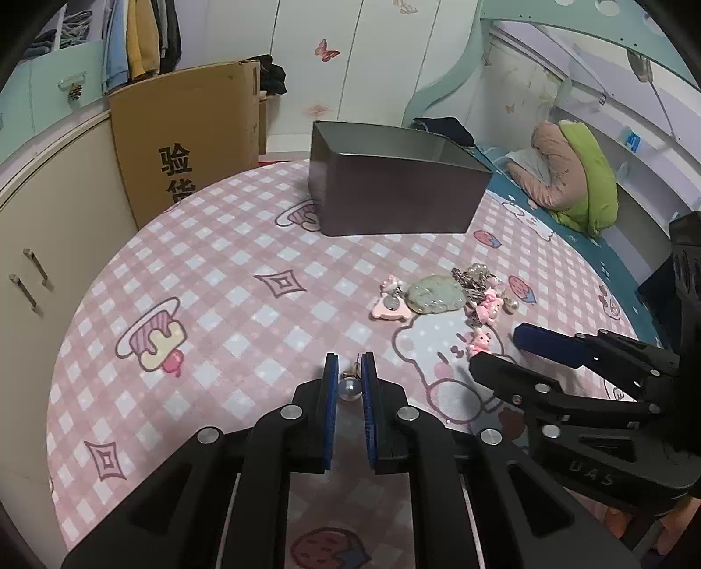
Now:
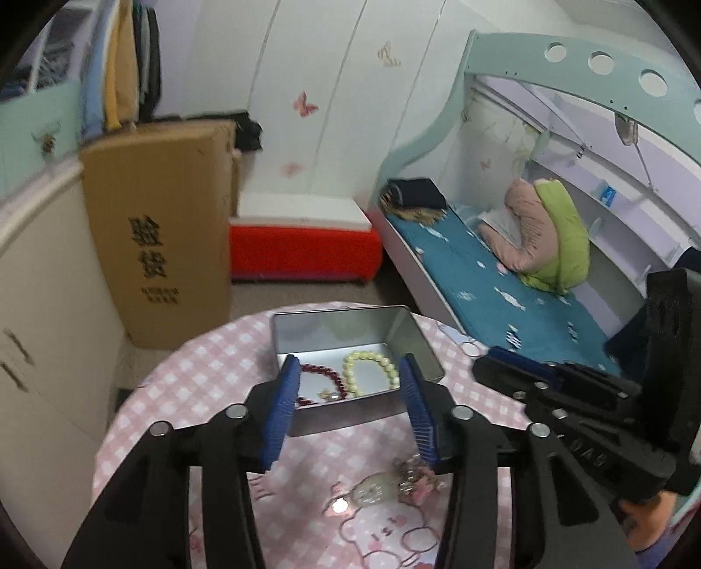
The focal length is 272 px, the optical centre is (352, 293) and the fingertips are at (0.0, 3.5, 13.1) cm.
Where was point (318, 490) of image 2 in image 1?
[363, 289]
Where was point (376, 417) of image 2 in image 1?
[426, 231]
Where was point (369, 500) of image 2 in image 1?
[429, 305]
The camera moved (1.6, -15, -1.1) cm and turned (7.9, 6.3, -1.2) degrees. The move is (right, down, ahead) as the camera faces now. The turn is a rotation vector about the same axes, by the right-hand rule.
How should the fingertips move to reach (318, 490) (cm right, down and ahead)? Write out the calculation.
Same point in image 1: (363, 289)
Lens distortion: too large to triangulate
Depth by eye ~ 18.7 cm
Right of the camera ~ -2.9 cm
Down from the camera ~ 17.0 cm
Offset = (right, down, depth) - fingertips = (-2.9, 17.0, 18.7) - (0.0, 3.5, 13.1) = (-2.9, 13.5, 5.6) cm
Between the fingers? no
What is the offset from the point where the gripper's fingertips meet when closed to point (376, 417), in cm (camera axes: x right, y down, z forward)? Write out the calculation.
Same point in image 1: (426, 231)
Lens distortion: too large to triangulate
Depth by eye ~ 24.8 cm
Right of the camera ~ 2.4 cm
Down from the camera ~ 12.3 cm
Offset = (right, down, depth) - fingertips = (2.4, 12.3, 24.8) - (0.0, 3.5, 13.1) = (2.4, 8.8, 11.7) cm
Between the fingers? no
